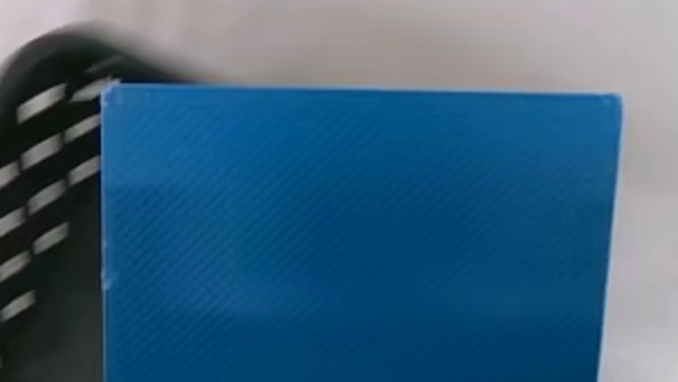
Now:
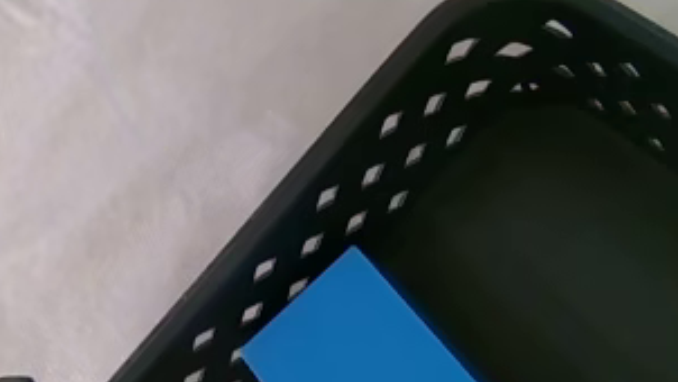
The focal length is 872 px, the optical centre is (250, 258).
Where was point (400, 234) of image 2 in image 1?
[72, 266]
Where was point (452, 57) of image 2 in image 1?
[31, 113]
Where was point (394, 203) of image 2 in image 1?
[50, 242]
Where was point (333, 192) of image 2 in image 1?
out of view
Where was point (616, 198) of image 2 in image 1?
hidden
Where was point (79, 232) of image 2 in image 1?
out of view
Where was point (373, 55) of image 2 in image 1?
hidden
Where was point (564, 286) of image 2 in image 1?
hidden
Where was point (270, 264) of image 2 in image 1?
out of view
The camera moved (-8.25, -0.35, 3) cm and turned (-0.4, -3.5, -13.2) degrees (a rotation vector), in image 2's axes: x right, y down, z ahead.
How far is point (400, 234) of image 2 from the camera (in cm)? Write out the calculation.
In image 1: (72, 266)
Lens distortion: small
Without the rotation = (72, 266) rotated by (0.4, 3.5, 13.2) degrees = (130, 226)
Shift in x = 130 − 400 = -270 px
Pixels from centre = 130 − 250 = -120 px
Depth = (focal length × move right − pixels from centre × move ahead) ÷ shift = (872 × (-8.25) − (-120) × 3) ÷ (-270) = (-7194 − (-360)) ÷ (-270) = -6834 ÷ (-270) = 25.3 cm
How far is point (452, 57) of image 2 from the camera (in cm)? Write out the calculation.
In image 1: (31, 113)
Lens distortion: small
Without the rotation = (31, 113) rotated by (0.4, 3.5, 13.2) degrees = (125, 69)
Shift in x = 125 − 452 = -327 px
Pixels from centre = 125 − 250 = -125 px
Depth = (focal length × move right − pixels from centre × move ahead) ÷ shift = (872 × (-8.25) − (-125) × 3) ÷ (-327) = (-7194 − (-375)) ÷ (-327) = -6819 ÷ (-327) = 20.9 cm
